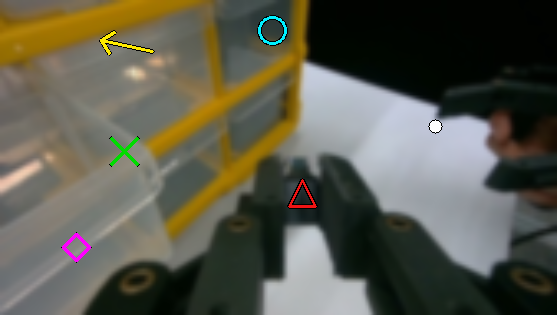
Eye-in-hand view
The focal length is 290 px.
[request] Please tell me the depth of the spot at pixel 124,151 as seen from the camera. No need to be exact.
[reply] About 0.11 metres.
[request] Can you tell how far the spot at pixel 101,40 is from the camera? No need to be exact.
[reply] About 0.15 metres.
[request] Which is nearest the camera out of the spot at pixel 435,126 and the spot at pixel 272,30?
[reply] The spot at pixel 272,30.
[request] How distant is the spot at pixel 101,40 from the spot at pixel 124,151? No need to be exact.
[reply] About 0.08 metres.
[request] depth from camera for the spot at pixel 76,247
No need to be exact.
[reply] About 0.08 metres.
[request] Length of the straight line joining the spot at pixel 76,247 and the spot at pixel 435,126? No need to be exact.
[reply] About 0.47 metres.
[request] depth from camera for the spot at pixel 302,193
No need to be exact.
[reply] About 0.09 metres.
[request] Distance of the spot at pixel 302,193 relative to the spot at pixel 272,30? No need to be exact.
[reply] About 0.24 metres.
